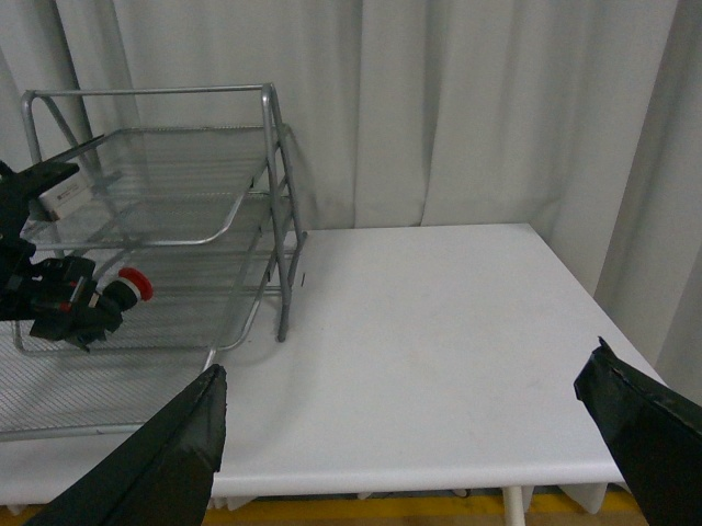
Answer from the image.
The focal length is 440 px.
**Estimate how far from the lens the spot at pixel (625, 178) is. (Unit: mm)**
Estimated at 624 millimeters.

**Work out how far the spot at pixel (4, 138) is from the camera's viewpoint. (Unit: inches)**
The spot at pixel (4, 138) sits about 25.0 inches away.

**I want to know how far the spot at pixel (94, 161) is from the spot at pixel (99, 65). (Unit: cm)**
It's about 12.7 centimeters.

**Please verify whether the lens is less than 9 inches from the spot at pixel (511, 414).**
no

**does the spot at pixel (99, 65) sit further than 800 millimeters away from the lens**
no

